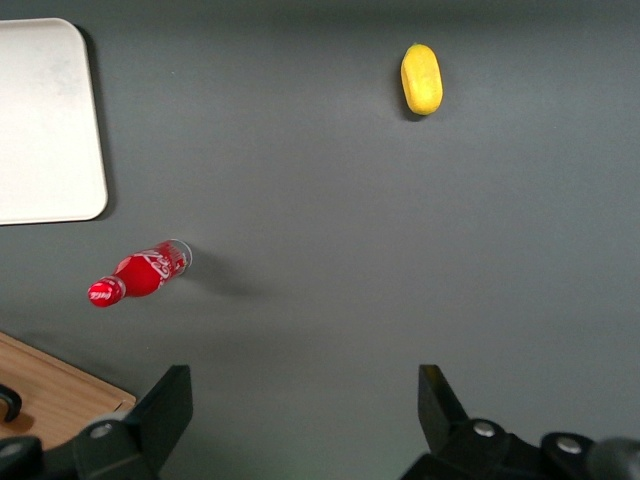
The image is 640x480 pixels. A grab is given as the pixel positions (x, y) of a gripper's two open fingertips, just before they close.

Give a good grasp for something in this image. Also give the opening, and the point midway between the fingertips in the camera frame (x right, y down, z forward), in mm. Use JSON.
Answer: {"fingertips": [[96, 268], [136, 304]], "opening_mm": 56, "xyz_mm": [-224, 49, 413]}

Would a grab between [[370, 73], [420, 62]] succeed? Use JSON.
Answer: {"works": false, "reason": "finger_hits_object"}

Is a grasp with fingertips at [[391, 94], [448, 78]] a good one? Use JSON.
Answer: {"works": true}

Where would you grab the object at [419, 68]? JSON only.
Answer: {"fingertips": [[393, 87], [443, 76]]}

